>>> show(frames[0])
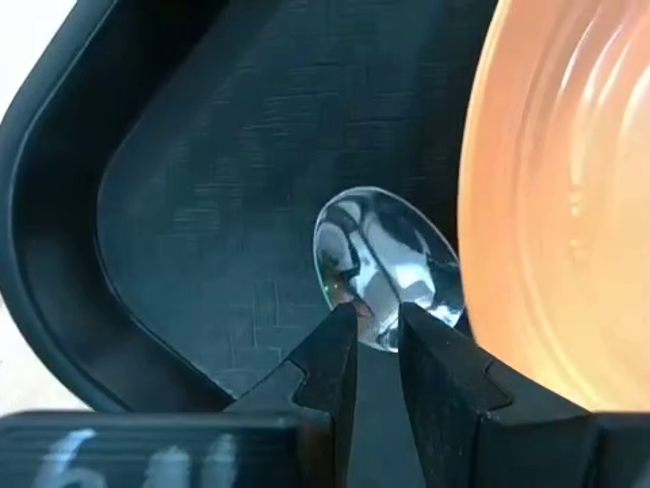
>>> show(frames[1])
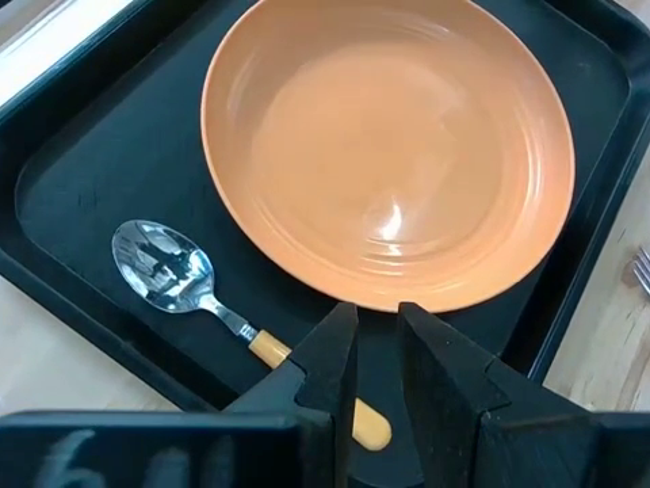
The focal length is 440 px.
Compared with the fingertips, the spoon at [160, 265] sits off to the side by 11.3 cm left.
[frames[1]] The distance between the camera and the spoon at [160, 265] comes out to 24.8 cm.
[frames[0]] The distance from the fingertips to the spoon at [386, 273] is 3.1 cm.
